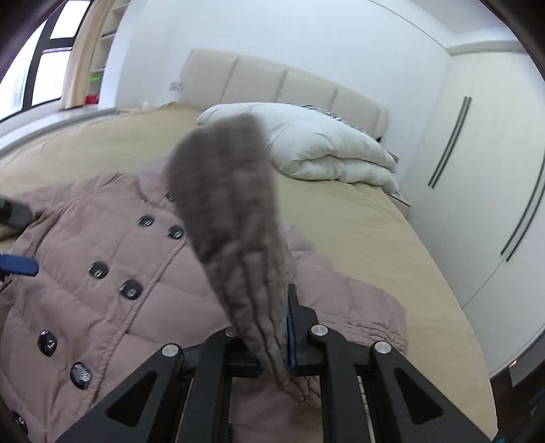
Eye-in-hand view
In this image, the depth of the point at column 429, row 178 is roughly 139 cm.
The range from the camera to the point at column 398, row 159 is 173 cm.
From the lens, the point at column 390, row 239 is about 59 cm away.
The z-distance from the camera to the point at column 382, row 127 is 154 cm.
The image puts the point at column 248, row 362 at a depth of 6 cm.
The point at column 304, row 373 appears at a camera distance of 6 cm.
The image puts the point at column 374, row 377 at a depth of 5 cm.
